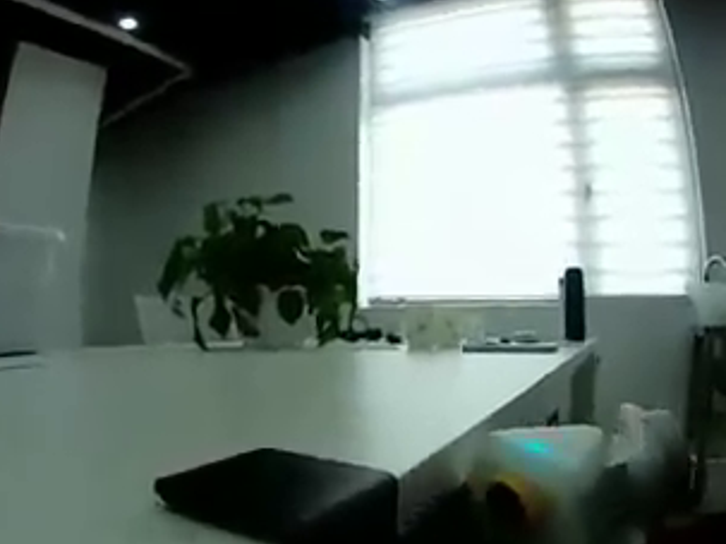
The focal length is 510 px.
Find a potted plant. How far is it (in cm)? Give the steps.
Pixel: (252, 267)
Edges: (164, 270), (355, 270)
Apparent size = 355 - 164 = 191 px
True size ~ 39.3 cm
Depth = focal length * true size / apparent size = 510 * 39.3 / 191 = 104.9 cm
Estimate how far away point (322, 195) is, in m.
2.782
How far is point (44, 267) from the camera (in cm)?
81.4
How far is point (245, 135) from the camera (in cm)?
305.7
